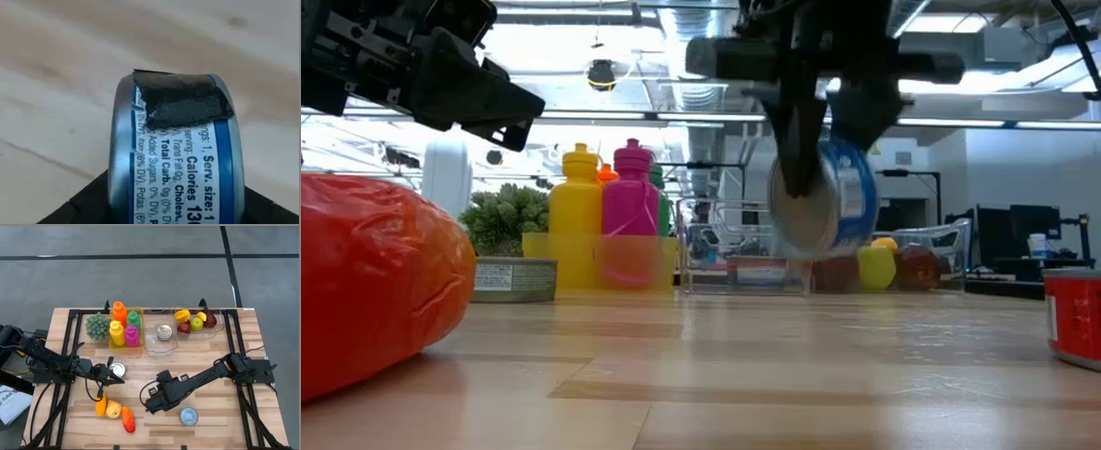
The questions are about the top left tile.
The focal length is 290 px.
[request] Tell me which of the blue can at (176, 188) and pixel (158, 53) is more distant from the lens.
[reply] pixel (158, 53)
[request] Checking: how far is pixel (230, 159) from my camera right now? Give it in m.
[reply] 0.074
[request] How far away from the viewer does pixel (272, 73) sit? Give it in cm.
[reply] 22.2
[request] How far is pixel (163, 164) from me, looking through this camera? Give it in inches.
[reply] 2.8
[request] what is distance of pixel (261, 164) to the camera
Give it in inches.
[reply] 8.1
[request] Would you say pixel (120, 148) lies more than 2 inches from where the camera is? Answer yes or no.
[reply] yes
